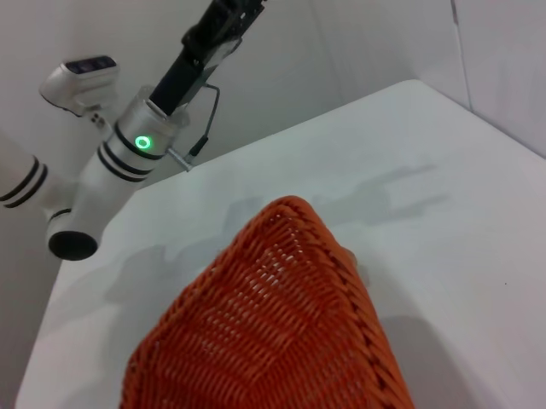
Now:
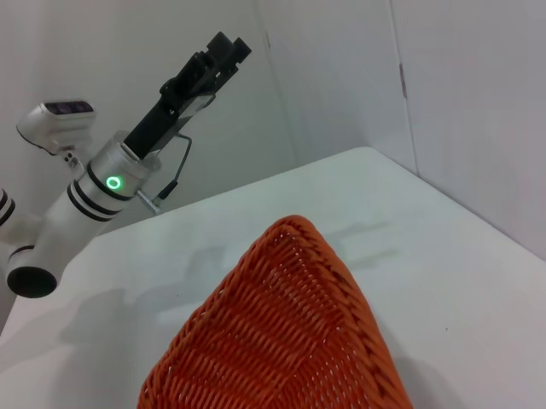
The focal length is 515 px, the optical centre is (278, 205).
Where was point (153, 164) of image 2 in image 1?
[181, 119]
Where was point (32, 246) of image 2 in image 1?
[69, 210]
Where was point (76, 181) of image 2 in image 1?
[105, 142]
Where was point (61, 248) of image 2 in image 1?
[98, 210]
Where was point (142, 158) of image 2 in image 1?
[169, 114]
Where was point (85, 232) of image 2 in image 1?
[120, 193]
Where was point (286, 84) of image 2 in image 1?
[322, 14]
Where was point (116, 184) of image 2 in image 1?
[145, 144]
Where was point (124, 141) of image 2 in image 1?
[150, 97]
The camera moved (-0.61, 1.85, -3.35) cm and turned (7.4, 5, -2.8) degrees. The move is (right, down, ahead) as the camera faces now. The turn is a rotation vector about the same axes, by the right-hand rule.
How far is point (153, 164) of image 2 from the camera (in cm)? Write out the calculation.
Same point in image 1: (181, 119)
Lens distortion: small
Without the rotation = (181, 119) rotated by (-7.4, -5, 2.8) degrees = (138, 180)
Parallax in y = 180 − 164 = 16 px
Pixels from centre = 180 − 205 = -25 px
Depth = (focal length × move down − pixels from centre × move ahead) ÷ parallax = (515 × 1.85 − (-25) × (-3.35)) ÷ 16 = (952.75 − 83.75) ÷ 16 = 869 ÷ 16 = 54.3 cm
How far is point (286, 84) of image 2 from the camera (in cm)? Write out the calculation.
Same point in image 1: (322, 14)
Lens distortion: small
Without the rotation = (322, 14) rotated by (-7.4, -5, 2.8) degrees = (283, 88)
Parallax in y = 88 − 84 = 4 px, too small to triangulate
Depth by eye ≈ 127.2 cm
